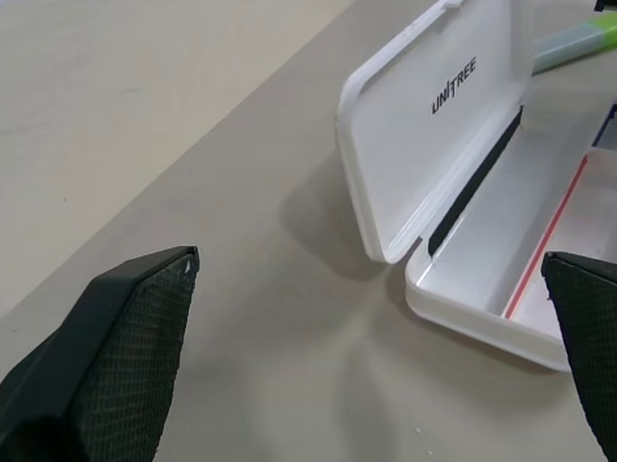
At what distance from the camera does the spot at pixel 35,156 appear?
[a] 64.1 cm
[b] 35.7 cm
[b] 35.7 cm
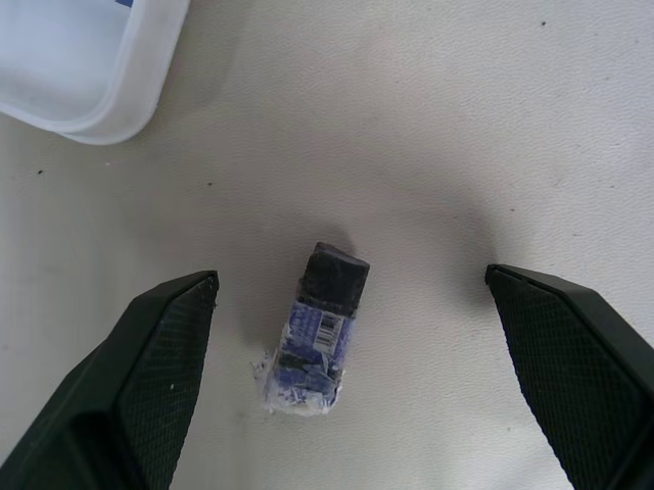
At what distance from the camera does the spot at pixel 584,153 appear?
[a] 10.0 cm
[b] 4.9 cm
[a] 10.0 cm
